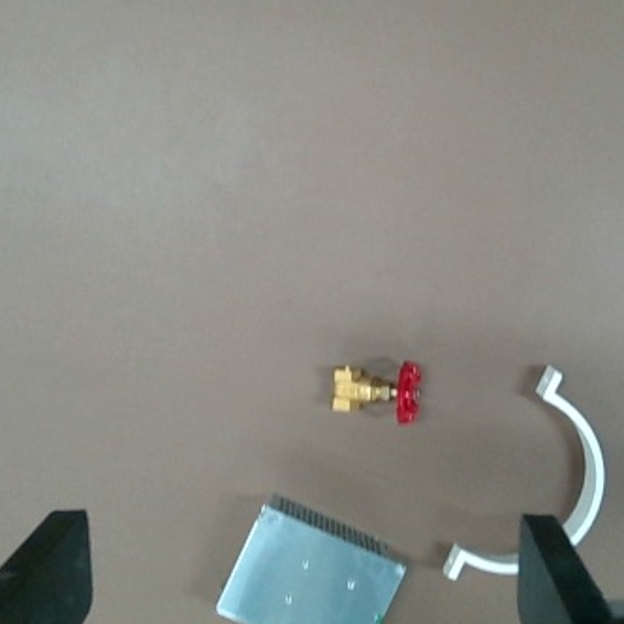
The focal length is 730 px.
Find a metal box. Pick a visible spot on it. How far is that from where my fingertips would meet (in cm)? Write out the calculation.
Where the fingertips would meet: at (304, 554), depth ≈ 16.4 cm
Metal box: at (312, 581), depth ≈ 59.8 cm
Forward = object depth - fingertip depth = 59.8 - 16.4 = 43.4 cm
Right of the fingertips ≈ -2.0 cm
Down from the fingertips ≈ 18.7 cm
Total distance = √(forward² + right² + down²) = √(43.4² + (-2.0)² + 18.7²) = 47.3 cm
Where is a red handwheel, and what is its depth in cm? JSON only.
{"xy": [408, 374], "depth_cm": 59.3}
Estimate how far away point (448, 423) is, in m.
0.635
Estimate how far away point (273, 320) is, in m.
0.626
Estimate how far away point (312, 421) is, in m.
0.631
